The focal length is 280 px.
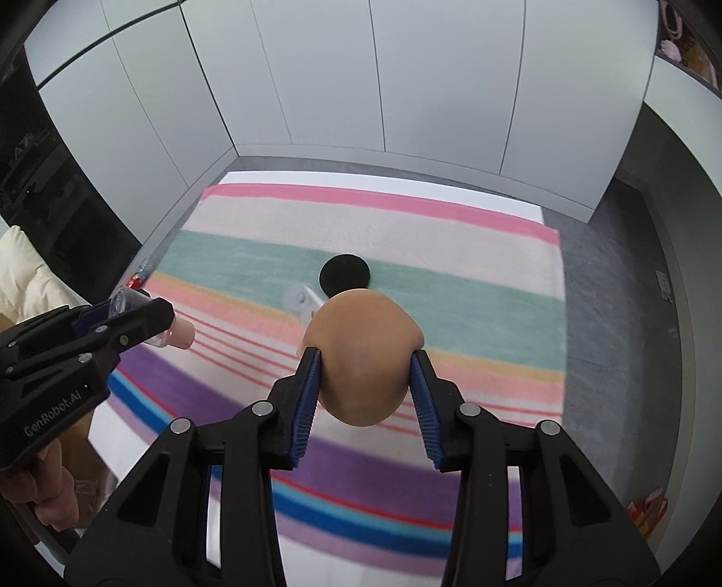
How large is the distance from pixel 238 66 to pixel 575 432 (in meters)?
1.777

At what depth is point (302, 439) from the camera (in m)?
0.075

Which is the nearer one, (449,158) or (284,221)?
(284,221)

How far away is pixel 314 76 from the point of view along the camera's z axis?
2.702ft

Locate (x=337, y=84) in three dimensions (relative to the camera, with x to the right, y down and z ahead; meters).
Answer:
(-0.089, -0.736, 0.828)

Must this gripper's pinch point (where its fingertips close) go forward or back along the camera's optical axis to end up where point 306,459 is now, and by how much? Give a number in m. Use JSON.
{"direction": "forward", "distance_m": 0.075}

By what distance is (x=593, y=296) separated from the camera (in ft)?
2.265

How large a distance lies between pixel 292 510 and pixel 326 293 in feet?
0.712

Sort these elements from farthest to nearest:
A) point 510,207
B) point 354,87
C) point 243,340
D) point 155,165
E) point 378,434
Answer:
1. point 155,165
2. point 354,87
3. point 510,207
4. point 243,340
5. point 378,434

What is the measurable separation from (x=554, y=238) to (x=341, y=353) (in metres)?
0.325

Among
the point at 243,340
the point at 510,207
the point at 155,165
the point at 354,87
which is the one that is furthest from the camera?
the point at 155,165

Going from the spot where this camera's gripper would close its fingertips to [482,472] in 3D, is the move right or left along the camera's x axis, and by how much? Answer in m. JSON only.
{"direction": "right", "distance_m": 0.027}

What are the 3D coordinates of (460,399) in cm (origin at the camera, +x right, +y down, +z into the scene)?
(3.3, 3.8, 8.3)

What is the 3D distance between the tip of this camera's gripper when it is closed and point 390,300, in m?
0.032

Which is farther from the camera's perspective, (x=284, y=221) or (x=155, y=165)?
(x=155, y=165)

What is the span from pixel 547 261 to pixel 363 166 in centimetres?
99.9

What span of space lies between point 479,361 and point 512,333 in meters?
0.047

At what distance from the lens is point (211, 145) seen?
1.160 m

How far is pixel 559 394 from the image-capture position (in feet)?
0.659

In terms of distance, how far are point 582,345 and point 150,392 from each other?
38.84 inches

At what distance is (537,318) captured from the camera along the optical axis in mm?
244

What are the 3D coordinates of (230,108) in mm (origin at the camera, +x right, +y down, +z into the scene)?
(-657, -878, 1070)

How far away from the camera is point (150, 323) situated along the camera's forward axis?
0.367 ft

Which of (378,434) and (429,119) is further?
(429,119)

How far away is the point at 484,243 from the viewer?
0.982ft

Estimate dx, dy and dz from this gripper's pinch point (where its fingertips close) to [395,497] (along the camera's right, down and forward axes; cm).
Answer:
(2.6, 14.0, 5.0)

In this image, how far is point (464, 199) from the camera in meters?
0.339
